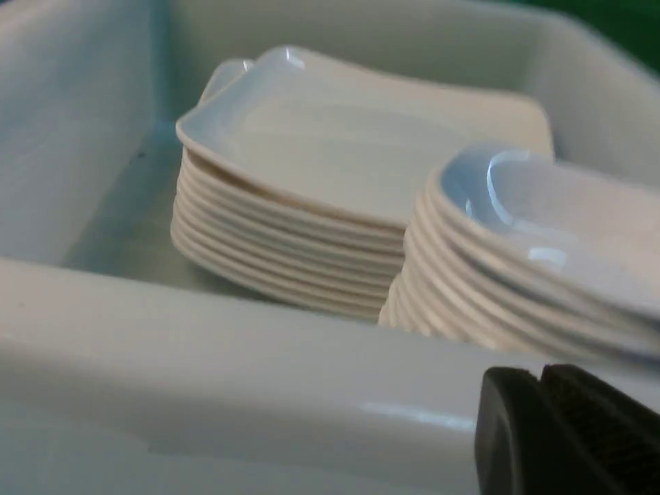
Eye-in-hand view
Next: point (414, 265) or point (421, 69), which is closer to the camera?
point (414, 265)

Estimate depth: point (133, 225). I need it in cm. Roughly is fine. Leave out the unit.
44

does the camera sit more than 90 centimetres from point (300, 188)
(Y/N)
N

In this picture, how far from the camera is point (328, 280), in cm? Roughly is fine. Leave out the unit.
35

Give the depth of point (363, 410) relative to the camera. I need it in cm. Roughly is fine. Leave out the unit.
13

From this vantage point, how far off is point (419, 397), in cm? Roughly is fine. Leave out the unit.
13

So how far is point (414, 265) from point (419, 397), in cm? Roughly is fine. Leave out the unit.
12

